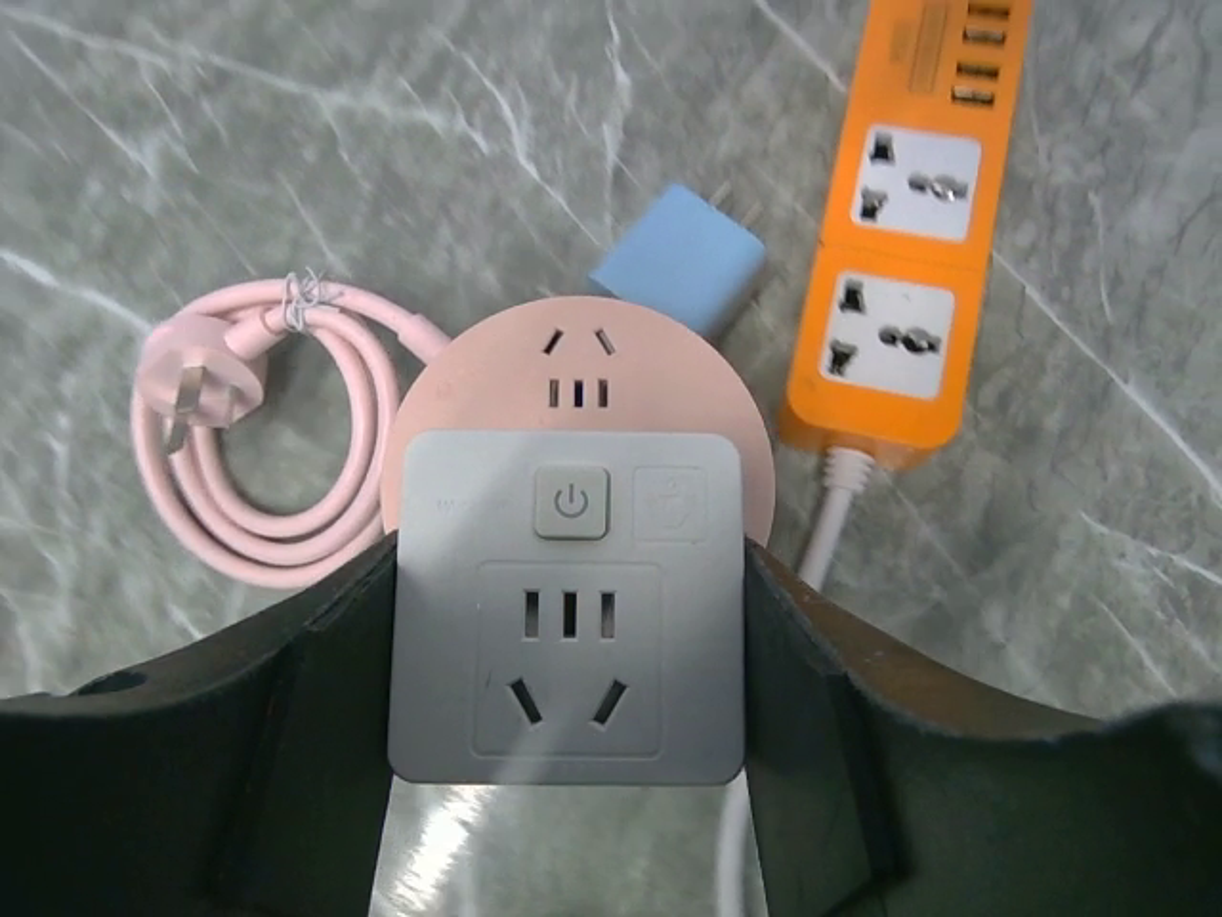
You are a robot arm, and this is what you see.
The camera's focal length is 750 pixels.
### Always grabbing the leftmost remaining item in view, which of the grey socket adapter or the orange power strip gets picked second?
the orange power strip

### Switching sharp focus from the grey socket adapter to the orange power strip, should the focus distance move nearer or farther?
farther

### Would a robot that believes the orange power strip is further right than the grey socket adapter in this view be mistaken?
no

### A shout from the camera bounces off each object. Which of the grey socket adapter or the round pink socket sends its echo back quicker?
the grey socket adapter

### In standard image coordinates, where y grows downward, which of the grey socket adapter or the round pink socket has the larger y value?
the grey socket adapter

